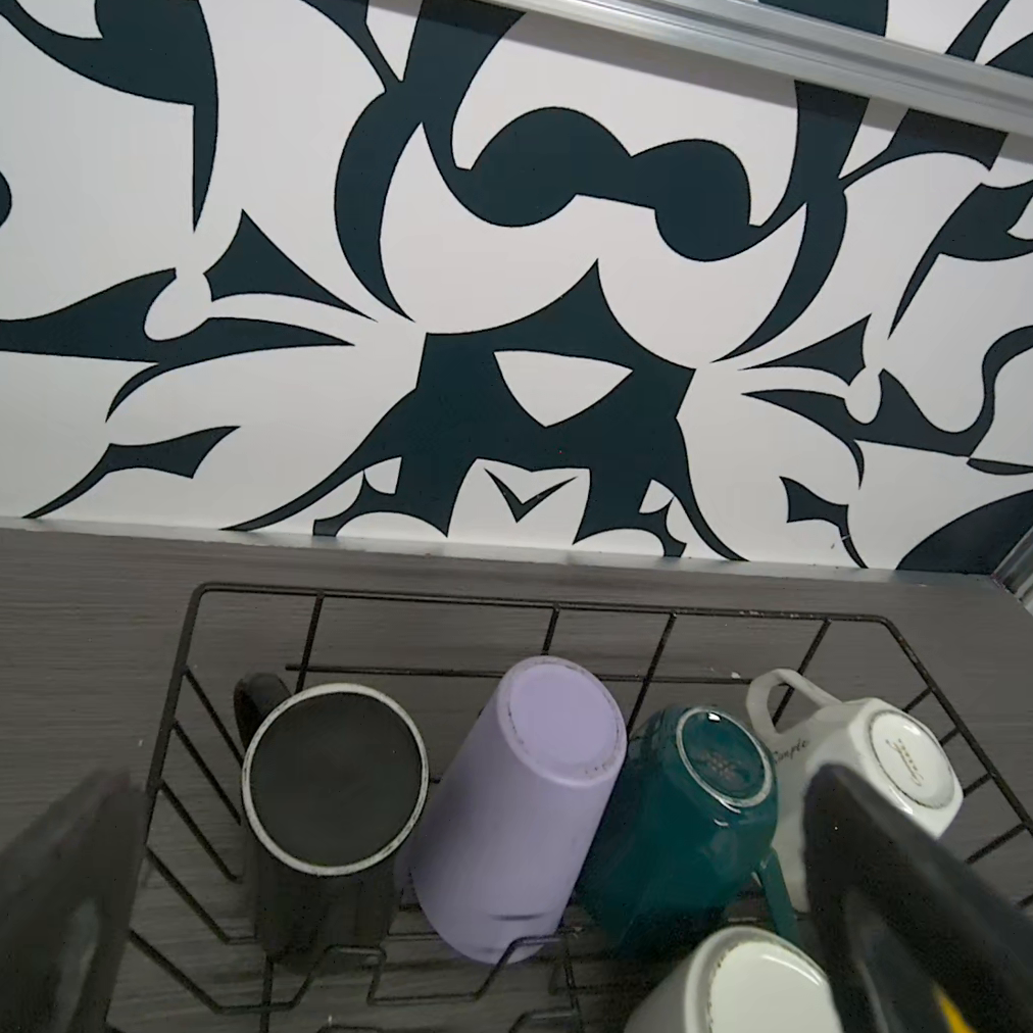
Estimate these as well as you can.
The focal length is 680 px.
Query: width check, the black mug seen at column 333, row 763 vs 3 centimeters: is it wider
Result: Yep
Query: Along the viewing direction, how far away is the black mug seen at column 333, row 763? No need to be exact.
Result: 12 inches
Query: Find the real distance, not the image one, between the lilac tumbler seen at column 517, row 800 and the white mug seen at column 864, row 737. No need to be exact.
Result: 8 inches
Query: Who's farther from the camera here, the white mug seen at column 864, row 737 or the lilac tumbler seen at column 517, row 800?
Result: The white mug
